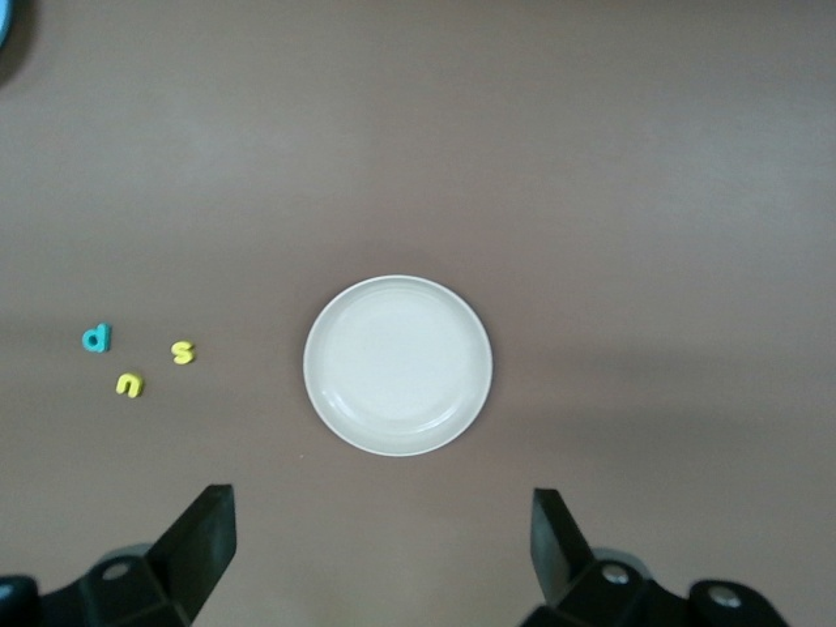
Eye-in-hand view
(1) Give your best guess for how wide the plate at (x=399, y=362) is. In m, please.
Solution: 0.200 m
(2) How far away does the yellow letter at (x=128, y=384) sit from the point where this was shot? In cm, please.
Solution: 56.3 cm
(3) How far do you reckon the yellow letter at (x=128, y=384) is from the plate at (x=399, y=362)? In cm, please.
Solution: 30.5 cm
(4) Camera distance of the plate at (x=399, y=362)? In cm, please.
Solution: 55.2 cm
